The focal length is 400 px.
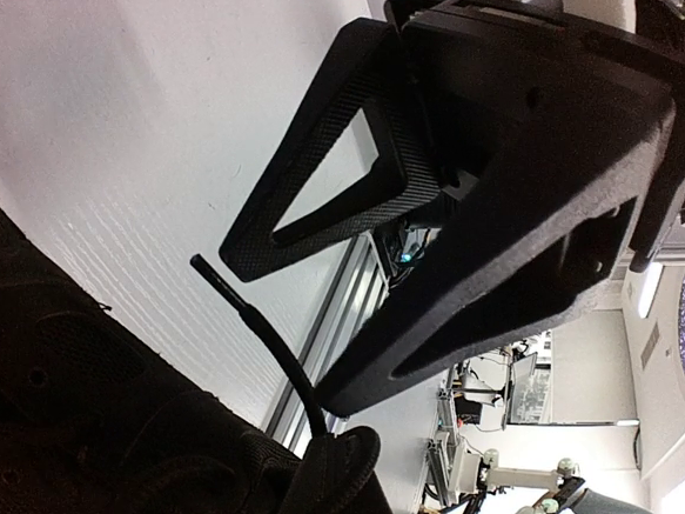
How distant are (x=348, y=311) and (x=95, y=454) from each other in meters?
0.315

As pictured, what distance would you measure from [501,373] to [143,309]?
2870 mm

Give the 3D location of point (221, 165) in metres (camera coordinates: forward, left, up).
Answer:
(0.231, 0.073, 0.055)

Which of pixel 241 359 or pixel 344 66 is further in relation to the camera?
pixel 241 359

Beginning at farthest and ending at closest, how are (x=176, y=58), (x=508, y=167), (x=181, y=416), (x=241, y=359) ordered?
(x=241, y=359) > (x=176, y=58) > (x=181, y=416) > (x=508, y=167)

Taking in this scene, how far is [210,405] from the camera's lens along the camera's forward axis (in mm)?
103

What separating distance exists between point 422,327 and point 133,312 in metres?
0.153

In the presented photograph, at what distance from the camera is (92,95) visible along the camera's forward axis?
0.145m

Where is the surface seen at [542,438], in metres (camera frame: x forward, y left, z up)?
(3.252, -1.911, -1.743)

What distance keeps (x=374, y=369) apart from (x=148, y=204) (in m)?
0.153

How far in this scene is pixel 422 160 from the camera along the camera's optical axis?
0.392ft

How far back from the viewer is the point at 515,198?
0.060 m

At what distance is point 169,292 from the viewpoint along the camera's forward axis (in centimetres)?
19.3

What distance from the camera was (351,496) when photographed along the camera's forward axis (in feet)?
0.213

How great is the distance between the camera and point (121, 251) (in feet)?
0.545

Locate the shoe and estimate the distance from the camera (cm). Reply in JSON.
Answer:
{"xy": [80, 431], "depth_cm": 6.5}

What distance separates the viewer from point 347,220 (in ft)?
0.392

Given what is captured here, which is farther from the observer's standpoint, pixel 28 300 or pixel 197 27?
pixel 197 27
